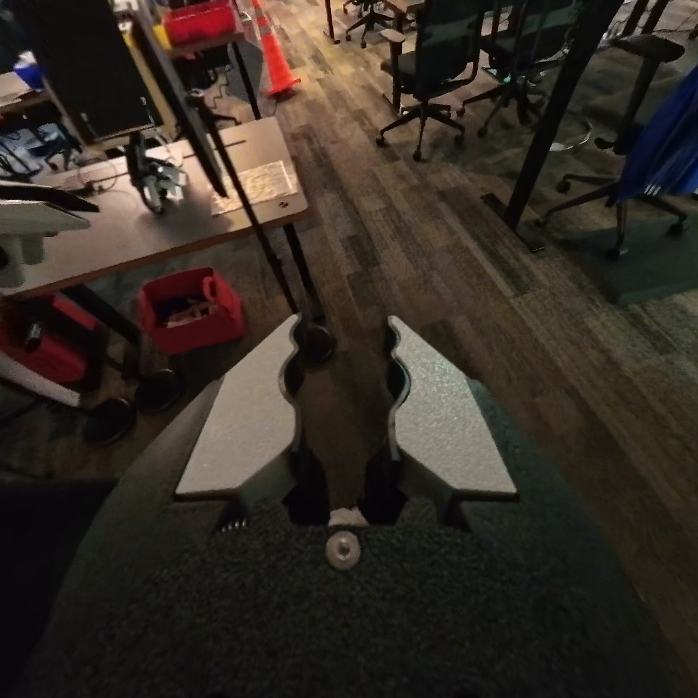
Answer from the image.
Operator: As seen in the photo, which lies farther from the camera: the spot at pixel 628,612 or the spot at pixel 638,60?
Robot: The spot at pixel 638,60.
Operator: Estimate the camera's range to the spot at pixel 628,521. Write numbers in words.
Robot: One thousand twenty-one millimetres.
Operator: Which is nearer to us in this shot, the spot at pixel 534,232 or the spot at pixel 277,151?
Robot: The spot at pixel 277,151.
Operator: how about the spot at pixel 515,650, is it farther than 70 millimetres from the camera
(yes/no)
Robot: No.
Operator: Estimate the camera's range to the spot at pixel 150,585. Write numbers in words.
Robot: Forty-six millimetres.
